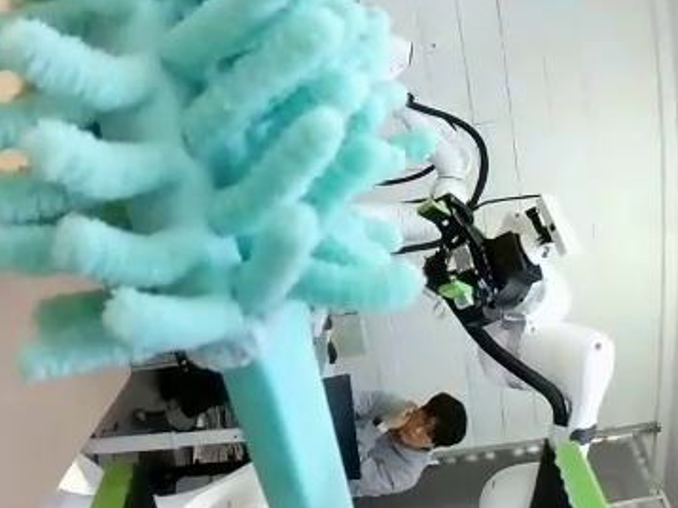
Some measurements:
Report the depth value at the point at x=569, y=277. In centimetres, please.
Estimated at 355.9 cm.
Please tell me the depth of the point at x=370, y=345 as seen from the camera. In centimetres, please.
About 365.9 cm.
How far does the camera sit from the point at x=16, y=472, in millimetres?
Around 675 mm.
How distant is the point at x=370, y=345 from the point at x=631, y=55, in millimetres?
Straight line: 2020 mm.
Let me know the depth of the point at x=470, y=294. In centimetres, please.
Roughly 73.9 cm.
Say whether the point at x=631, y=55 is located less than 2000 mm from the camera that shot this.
nope
